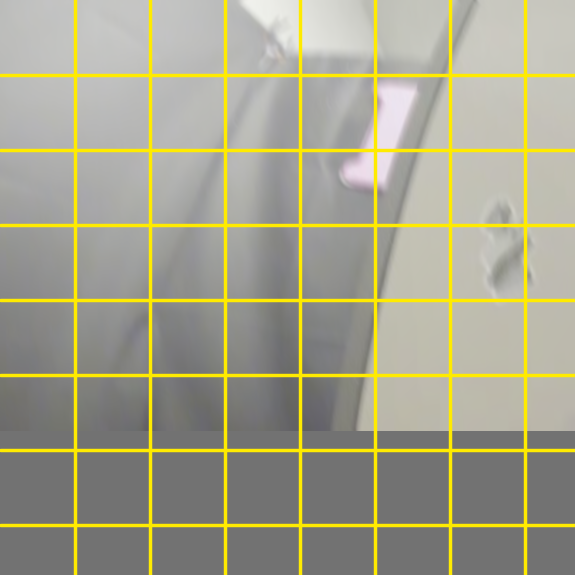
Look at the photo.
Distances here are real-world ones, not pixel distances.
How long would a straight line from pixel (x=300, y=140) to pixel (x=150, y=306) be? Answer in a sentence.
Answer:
The distance is about 59.9 cm.
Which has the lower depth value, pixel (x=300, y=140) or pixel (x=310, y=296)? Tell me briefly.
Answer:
Should be pixel (x=310, y=296).
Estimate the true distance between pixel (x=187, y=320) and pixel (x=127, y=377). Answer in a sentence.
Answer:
They're about 21.6 cm apart.
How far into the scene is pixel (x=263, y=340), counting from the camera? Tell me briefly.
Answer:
Close to 101.8 cm.
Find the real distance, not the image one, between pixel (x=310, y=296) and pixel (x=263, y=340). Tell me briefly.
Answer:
approx 15.8 cm
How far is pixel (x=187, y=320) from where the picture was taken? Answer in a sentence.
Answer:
That's 108.2 cm.
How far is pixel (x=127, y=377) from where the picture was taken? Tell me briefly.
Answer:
Roughly 99.6 cm from the viewpoint.
